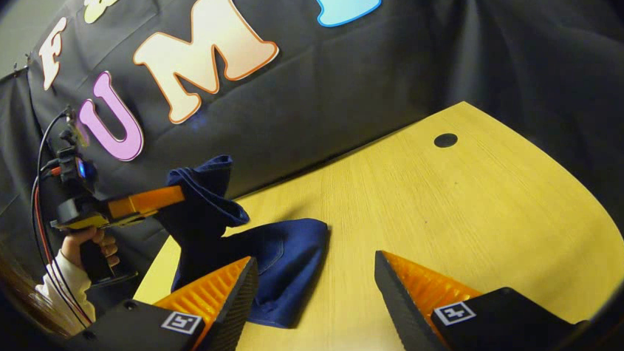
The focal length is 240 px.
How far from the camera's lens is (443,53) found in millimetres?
519

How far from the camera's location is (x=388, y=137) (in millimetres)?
656

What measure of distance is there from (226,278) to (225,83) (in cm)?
59.9

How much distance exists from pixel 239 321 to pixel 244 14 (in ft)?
2.238

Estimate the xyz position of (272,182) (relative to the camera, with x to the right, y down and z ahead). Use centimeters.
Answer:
(-12.5, 2.8, 75.7)

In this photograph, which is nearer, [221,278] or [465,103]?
[221,278]

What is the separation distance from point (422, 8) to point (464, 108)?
0.349 meters

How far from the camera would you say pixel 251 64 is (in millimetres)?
539

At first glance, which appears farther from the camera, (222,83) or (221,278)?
(222,83)

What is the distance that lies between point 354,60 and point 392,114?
0.645 ft

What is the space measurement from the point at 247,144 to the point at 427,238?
53.4cm

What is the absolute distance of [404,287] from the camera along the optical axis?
10.3cm

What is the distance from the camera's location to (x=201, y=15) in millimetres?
462

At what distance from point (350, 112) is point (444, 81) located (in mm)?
312

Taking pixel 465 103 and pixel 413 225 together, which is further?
pixel 465 103

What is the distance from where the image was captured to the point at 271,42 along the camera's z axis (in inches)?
19.99

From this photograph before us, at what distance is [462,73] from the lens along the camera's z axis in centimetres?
55.1

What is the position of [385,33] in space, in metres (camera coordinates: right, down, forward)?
(0.188, -0.400, 0.479)

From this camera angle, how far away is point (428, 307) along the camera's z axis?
0.275ft

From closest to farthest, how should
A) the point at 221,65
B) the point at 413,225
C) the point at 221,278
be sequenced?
the point at 221,278 < the point at 413,225 < the point at 221,65

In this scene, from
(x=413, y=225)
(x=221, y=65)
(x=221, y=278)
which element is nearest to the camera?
(x=221, y=278)

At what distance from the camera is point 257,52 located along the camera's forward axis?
0.521 m

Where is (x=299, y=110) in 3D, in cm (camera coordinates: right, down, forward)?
(-3.3, -19.2, 60.0)
